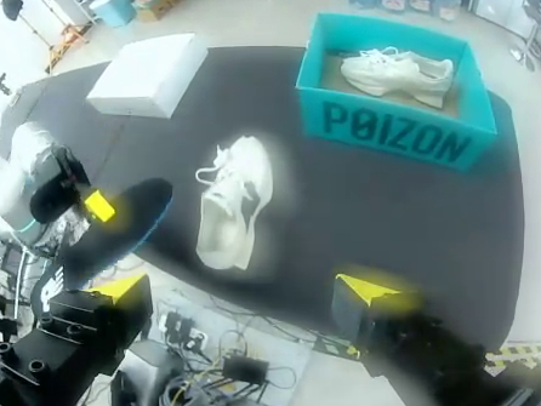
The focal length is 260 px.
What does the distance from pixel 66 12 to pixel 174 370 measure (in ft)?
18.588

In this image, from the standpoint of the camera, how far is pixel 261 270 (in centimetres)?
49.9

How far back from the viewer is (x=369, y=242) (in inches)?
18.61

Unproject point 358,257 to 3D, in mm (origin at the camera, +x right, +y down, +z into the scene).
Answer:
(171, 106, 469)

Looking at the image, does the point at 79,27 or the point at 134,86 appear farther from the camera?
the point at 79,27

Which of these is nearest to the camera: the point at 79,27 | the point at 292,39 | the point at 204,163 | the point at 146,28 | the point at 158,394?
the point at 204,163

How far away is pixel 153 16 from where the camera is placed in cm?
229.1

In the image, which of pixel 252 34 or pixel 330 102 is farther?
pixel 252 34

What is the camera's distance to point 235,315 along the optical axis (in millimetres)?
1103

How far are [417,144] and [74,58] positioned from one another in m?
4.750

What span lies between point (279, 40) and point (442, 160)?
1790mm

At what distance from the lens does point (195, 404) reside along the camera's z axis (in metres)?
0.892

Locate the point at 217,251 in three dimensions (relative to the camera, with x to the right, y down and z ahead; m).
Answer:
(-0.091, 0.085, 0.435)

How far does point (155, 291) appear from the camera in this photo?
1205 millimetres

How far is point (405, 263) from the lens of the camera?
0.444 metres

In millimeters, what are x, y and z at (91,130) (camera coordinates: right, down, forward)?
(-670, -268, 766)

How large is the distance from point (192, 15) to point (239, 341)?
3060 mm

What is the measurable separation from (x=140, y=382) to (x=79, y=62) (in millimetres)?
4153

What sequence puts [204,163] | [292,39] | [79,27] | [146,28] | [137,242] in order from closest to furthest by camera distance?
[137,242] < [204,163] < [292,39] < [146,28] < [79,27]

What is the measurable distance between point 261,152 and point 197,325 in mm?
963

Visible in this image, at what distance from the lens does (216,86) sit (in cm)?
67.9

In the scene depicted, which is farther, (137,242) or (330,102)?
(330,102)

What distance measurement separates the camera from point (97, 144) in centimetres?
72.7
